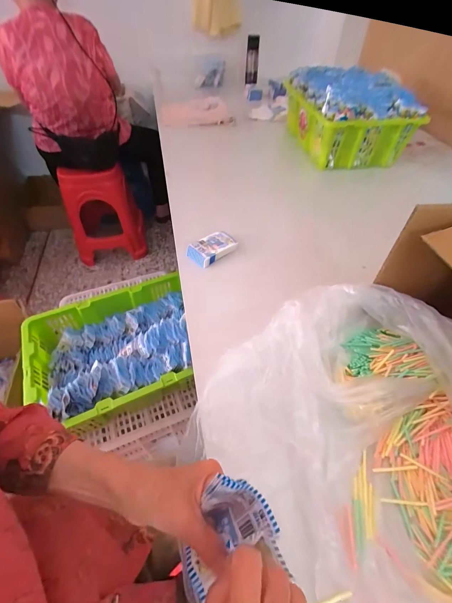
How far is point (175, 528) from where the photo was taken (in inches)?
9.50

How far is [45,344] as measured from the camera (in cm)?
78.6

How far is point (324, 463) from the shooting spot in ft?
1.24

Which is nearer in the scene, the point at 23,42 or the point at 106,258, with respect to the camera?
the point at 23,42

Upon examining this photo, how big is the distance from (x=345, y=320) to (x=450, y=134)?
107.3cm

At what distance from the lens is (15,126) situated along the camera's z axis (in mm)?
1358

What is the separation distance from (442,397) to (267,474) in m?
0.28

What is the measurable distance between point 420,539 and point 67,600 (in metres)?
0.40

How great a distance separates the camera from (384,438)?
1.360ft

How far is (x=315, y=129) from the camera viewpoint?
91.1 centimetres

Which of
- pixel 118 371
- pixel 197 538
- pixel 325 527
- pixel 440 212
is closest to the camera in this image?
pixel 197 538

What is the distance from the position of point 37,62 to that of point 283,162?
86.3 centimetres

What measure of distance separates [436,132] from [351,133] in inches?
16.59

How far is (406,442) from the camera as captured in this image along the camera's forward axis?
0.41 metres

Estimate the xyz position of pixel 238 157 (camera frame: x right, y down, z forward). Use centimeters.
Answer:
(5.5, -62.6, 122.7)

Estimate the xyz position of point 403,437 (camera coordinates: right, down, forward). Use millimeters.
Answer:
(258, 198, 412)

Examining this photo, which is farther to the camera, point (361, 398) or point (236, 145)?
point (236, 145)

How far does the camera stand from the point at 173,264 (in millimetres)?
1542

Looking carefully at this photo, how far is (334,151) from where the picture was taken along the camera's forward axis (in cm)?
94.3

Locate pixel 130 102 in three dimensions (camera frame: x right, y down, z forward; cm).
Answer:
(-39.4, -81.7, 116.2)

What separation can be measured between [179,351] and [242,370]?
0.29 metres

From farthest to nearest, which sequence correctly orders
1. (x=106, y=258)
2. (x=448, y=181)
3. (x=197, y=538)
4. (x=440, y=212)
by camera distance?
(x=106, y=258) → (x=448, y=181) → (x=440, y=212) → (x=197, y=538)

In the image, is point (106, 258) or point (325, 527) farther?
point (106, 258)
